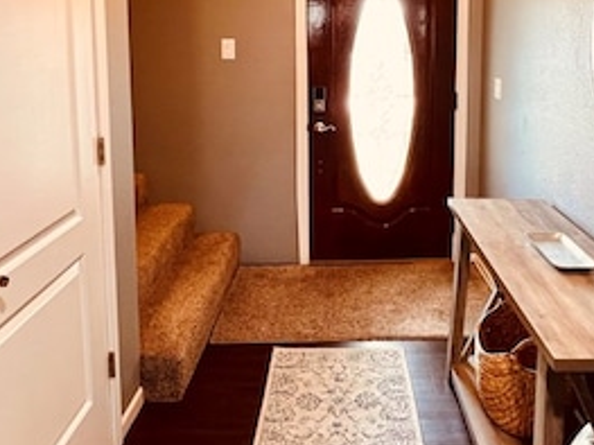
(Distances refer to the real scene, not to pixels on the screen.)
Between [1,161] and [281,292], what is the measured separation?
2176 mm

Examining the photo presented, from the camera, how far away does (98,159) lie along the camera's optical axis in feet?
6.28

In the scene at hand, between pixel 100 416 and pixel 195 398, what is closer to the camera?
pixel 100 416

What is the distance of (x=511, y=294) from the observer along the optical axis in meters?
1.58

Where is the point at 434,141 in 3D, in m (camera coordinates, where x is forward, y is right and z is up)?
(3.49, 0.85, 0.52)

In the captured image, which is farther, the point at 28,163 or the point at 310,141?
the point at 310,141

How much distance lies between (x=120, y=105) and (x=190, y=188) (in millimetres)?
1568

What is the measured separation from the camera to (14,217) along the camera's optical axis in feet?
4.77

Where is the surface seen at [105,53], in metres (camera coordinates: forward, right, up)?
(1.89, -0.62, 0.57)

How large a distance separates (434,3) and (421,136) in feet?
2.64

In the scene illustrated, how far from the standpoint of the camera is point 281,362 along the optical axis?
2.75m

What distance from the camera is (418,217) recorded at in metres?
3.66

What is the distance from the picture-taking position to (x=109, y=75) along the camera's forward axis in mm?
1965

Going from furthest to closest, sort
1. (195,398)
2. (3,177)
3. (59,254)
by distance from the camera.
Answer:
(195,398) > (59,254) > (3,177)

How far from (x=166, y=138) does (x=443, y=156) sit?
1.69m

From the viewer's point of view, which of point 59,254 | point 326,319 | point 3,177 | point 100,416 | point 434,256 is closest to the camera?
point 3,177

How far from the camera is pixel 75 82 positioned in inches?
67.5

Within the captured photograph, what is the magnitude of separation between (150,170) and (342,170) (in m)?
1.16

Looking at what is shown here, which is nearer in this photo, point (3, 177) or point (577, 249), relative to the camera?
point (3, 177)

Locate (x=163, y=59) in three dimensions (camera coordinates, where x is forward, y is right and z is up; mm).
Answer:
(3389, -778, 979)

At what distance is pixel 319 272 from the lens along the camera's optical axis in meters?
3.65

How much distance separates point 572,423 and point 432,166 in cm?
179

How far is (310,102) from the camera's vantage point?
3433 mm
